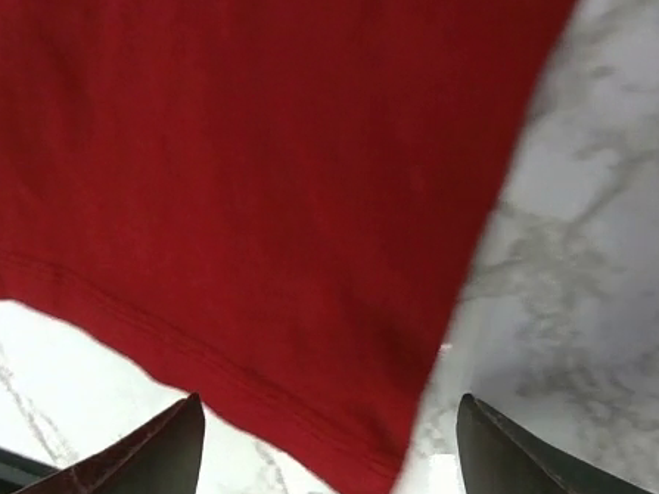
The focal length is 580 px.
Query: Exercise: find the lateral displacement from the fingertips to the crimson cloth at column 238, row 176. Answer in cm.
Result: 2.4 left
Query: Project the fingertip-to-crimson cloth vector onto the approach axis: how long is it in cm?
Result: 5.1
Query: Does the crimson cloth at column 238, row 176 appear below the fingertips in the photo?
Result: no
